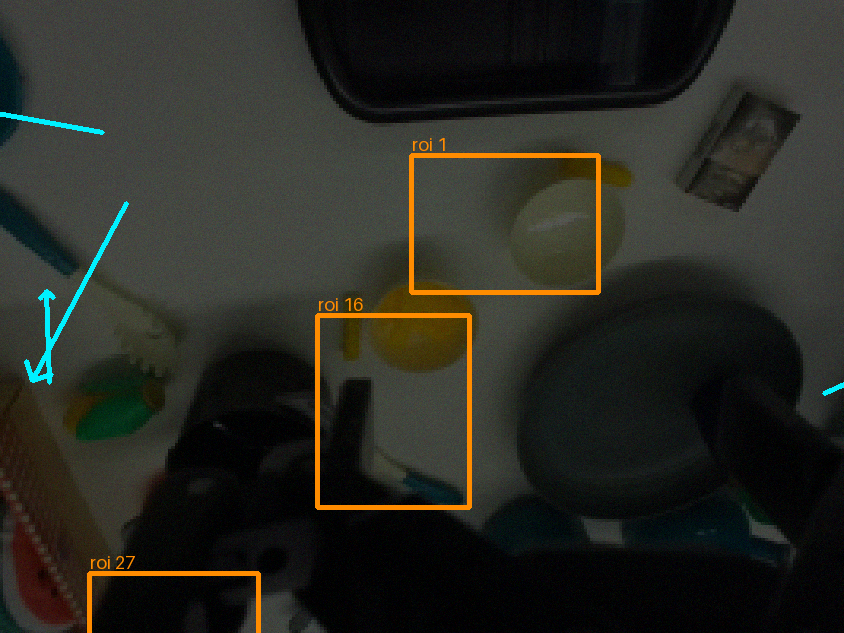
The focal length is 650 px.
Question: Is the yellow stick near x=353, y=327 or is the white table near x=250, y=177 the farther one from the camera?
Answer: The yellow stick.

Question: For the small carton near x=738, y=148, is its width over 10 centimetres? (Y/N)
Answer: N.

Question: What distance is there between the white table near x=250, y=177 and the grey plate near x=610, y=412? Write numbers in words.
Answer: Thirty-seven centimetres.

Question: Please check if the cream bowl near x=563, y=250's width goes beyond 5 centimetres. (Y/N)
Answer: Y.

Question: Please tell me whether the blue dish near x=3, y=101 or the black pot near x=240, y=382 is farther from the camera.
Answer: The black pot.

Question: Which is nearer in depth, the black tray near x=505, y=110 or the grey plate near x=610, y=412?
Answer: The black tray.

